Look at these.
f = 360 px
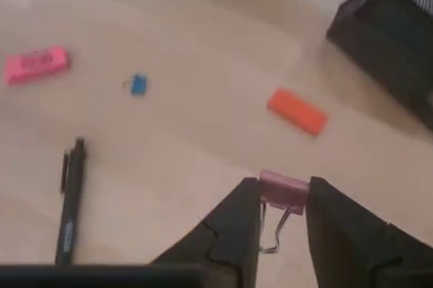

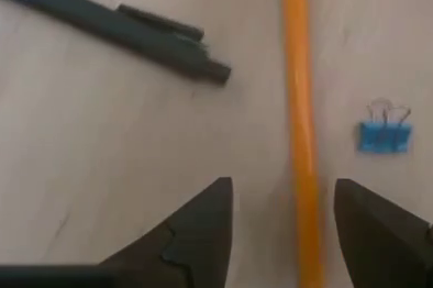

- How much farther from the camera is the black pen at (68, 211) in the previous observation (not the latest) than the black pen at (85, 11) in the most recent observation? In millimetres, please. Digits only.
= 143
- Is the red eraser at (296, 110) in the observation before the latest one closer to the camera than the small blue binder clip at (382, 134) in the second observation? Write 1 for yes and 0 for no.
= 0
